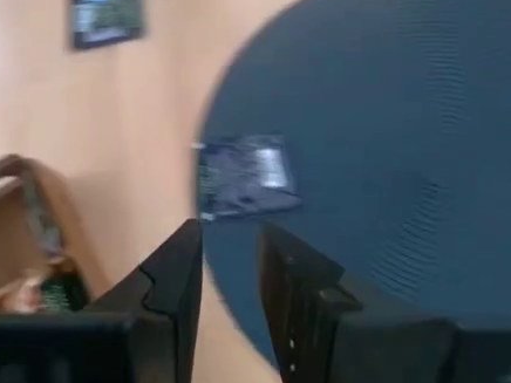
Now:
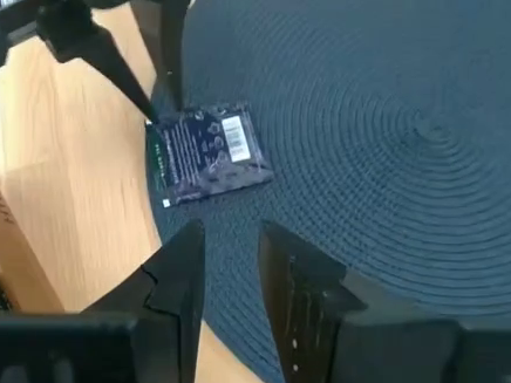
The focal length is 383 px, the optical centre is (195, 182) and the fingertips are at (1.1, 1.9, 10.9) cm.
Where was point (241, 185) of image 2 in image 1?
[271, 209]
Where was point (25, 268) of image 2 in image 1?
[90, 257]
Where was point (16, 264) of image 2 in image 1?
[85, 253]
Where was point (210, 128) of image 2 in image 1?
[245, 156]
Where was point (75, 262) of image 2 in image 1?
[132, 259]
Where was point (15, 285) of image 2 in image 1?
[86, 271]
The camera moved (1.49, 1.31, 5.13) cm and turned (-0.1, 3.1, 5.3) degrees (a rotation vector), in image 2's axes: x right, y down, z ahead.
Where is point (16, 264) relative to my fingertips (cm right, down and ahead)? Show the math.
Same point in image 1: (85, 253)
Lens distortion: small
With the camera's turn undone = (85, 253) rotated by (0.1, -3.1, -5.3) degrees = (69, 264)
Shift in x = 69 − 16 = 53 px
Pixels from centre = 69 − 195 = -126 px
Depth = (focal length × move right − pixels from centre × move ahead) ÷ shift = (383 × 1.49 − (-126) × 5.13) ÷ 53 = (570.67 − (-646.38)) ÷ 53 = 1217.05 ÷ 53 = 23.0 cm
Right of the camera = (x − centre x) × depth ÷ focal length = (16 − 195) × 23.0 ÷ 383 = -10.7 cm
Down from the camera = (y − centre y) × depth ÷ focal length = (264 − 182) × 23.0 ÷ 383 = 4.9 cm
Offset = (right, down, depth) − fingertips = (-10.7, 4.9, 23.0) − (1.1, 1.9, 10.9) = (-11.8, 3.0, 12.1) cm
Would closing now pinch that exact spot? no
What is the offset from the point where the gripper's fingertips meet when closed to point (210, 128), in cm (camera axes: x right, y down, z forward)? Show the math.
Same point in image 1: (245, 156)
Lens distortion: small
With the camera's turn undone = (245, 156) rotated by (0.1, -3.1, -5.3) degrees = (221, 152)
Shift in y = 152 − 128 = 24 px
Pixels from centre = 152 − 182 = -30 px
Depth = (focal length × move down − pixels from centre × move ahead) ÷ shift = (383 × 1.31 − (-30) × 5.13) ÷ 24 = (501.73 − (-153.9)) ÷ 24 = 655.63 ÷ 24 = 27.3 cm
Right of the camera = (x − centre x) × depth ÷ focal length = (210 − 195) × 27.3 ÷ 383 = 1.1 cm
Down from the camera = (y − centre y) × depth ÷ focal length = (128 − 182) × 27.3 ÷ 383 = -3.8 cm
Offset = (right, down, depth) − fingertips = (1.1, -3.8, 27.3) − (1.1, 1.9, 10.9) = (0.0, -5.7, 16.4) cm
Would closing now pinch that exact spot? no
